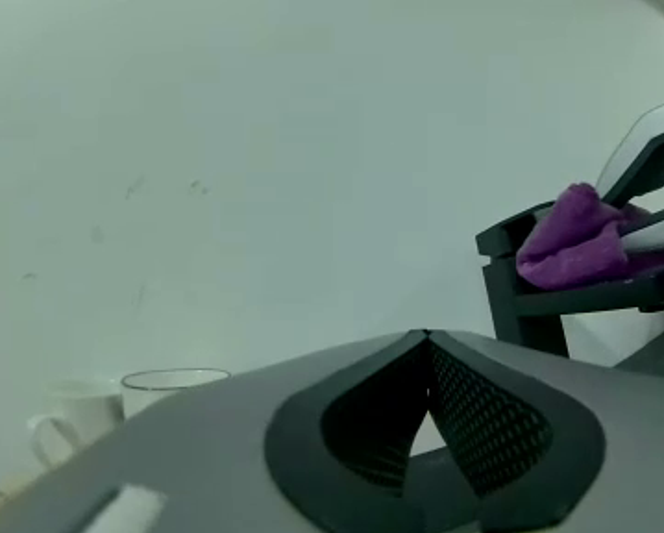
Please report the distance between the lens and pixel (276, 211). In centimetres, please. 25.8 centimetres
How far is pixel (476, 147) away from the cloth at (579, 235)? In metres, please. 0.192 metres
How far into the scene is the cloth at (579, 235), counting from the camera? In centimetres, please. 12.4 centimetres
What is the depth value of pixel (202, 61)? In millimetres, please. 283 millimetres
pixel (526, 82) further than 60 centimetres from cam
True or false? false
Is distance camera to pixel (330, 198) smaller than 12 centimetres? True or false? false
